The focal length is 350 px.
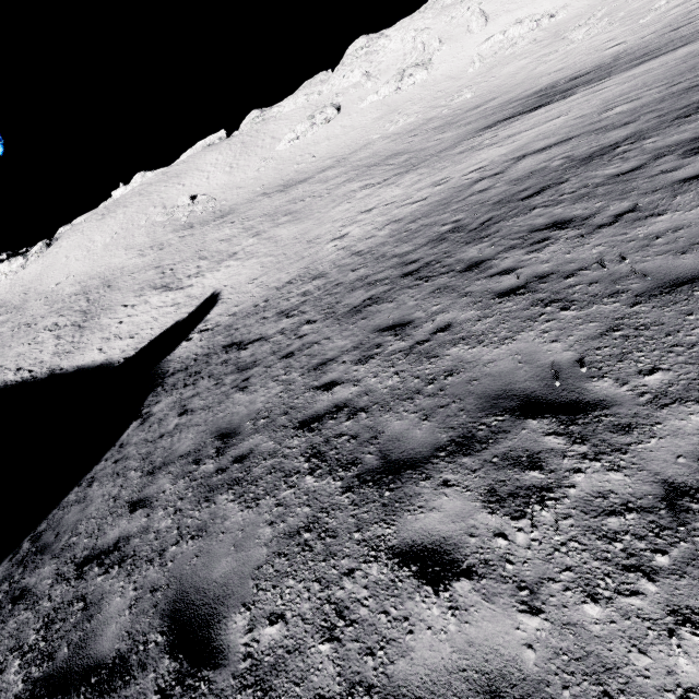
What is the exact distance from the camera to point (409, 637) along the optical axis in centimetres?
249

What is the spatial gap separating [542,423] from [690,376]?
1.29m

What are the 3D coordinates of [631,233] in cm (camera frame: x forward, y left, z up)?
(586, -473, 195)

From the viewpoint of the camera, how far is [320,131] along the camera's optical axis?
5872 centimetres

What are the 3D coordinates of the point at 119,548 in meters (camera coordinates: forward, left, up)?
(5.44, 3.58, -3.10)

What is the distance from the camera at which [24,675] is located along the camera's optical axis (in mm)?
4020

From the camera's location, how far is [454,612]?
2490 millimetres

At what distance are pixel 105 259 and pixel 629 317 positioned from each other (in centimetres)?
6481

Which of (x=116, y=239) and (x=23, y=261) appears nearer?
(x=116, y=239)

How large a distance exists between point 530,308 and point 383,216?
16.0m

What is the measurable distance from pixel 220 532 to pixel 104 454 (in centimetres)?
896

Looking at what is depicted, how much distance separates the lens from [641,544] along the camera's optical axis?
231cm

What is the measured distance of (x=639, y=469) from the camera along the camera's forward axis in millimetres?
2699

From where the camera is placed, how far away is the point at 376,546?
3195 mm

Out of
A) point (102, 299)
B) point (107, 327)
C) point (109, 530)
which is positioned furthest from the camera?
point (102, 299)

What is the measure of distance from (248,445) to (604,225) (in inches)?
305

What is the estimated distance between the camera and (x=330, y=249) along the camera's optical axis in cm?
2100

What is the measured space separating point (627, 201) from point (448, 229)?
5375mm

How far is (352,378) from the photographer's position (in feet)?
21.3

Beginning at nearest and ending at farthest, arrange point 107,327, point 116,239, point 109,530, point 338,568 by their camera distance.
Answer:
point 338,568 → point 109,530 → point 107,327 → point 116,239

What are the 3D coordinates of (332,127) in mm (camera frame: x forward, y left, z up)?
(57875, 2803, 36805)

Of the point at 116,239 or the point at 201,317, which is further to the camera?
the point at 116,239

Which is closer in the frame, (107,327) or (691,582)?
(691,582)
